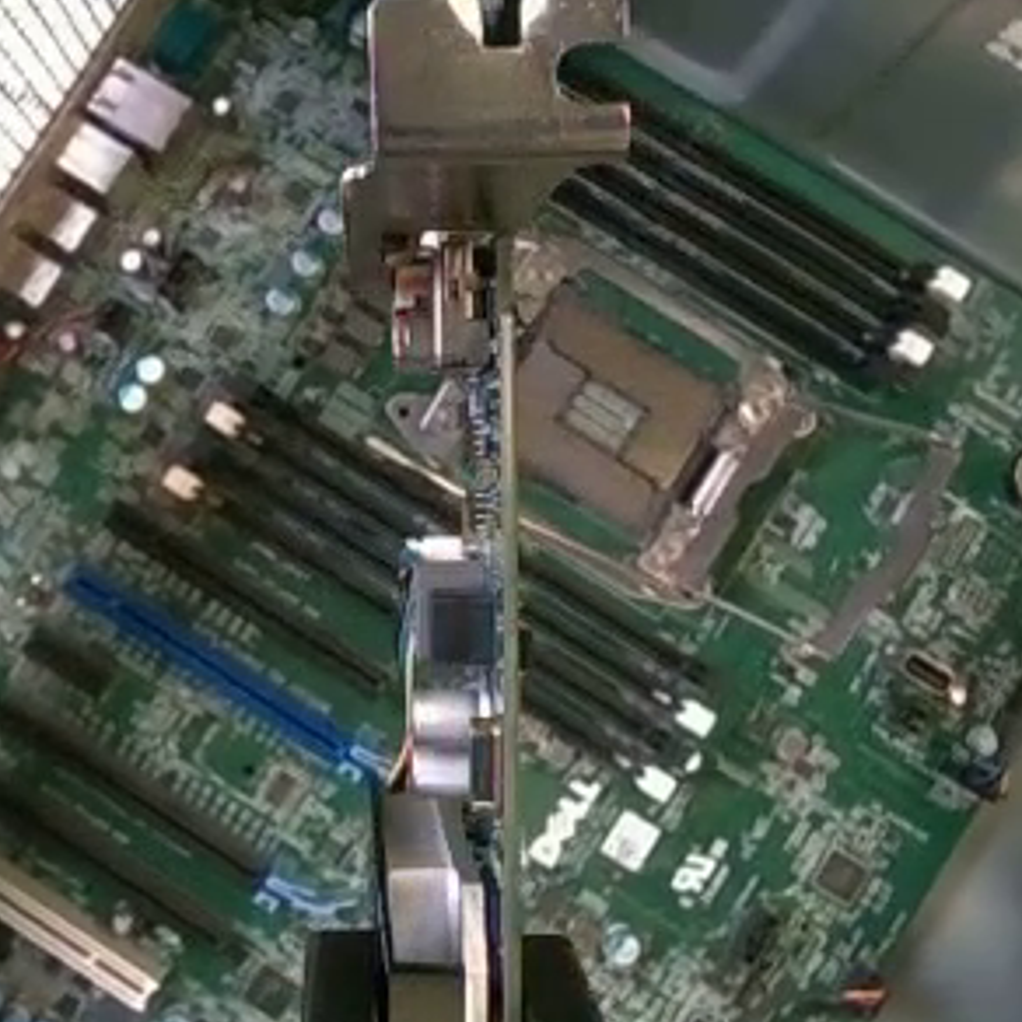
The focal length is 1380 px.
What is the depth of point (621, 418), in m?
0.382
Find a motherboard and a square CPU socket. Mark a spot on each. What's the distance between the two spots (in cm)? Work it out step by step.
Motherboard: pixel (838, 484), depth ≈ 37.6 cm
Square CPU socket: pixel (610, 421), depth ≈ 38.2 cm
Offset across the image ≈ 6.4 cm
Depth offset = 38.2 - 37.6 = 0.6 cm
Total distance = √(offset across the image² + depth offset²) = √(6.4² + 0.6²) = 6.4 cm
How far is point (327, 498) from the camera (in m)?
0.382
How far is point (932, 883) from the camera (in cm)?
36.5
